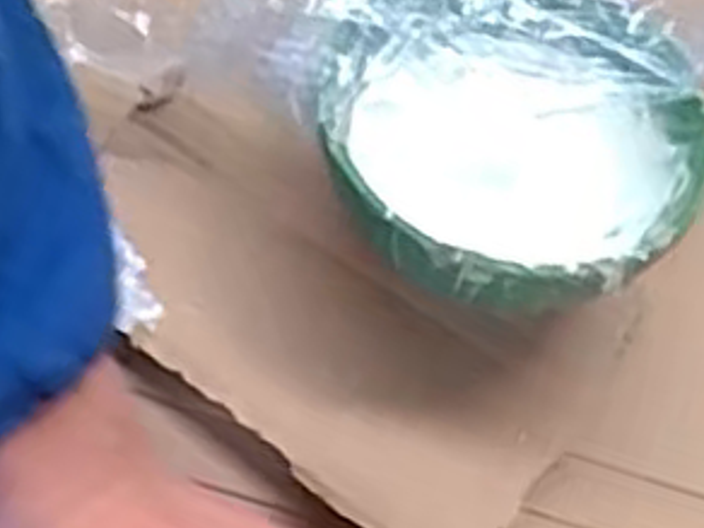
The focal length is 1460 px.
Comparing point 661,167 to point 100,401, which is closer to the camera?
point 100,401

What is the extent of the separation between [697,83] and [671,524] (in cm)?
15.2

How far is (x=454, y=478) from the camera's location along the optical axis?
479 millimetres

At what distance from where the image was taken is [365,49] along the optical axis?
1.616 ft

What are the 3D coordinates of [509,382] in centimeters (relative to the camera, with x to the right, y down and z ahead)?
(5.5, 4.2, 51.1)

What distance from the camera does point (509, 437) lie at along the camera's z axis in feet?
1.627

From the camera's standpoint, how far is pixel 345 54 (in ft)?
1.602

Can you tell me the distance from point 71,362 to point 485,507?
0.153 metres

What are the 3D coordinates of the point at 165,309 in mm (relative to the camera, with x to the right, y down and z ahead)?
(-65, 16, 510)

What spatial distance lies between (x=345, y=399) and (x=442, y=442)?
37mm

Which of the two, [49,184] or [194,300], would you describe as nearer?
[49,184]

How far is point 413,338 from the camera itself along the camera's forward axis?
522 mm

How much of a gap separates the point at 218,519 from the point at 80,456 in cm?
4.7

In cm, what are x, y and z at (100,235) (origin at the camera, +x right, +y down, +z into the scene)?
(-6.9, -0.8, 40.1)

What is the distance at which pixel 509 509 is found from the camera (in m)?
0.474

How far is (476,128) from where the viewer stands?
516 mm

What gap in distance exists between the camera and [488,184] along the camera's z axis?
522 mm

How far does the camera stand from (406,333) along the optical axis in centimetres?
52.3

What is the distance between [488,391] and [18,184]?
19.2 cm

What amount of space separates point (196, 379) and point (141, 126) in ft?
0.365

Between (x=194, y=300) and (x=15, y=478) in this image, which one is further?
(x=194, y=300)
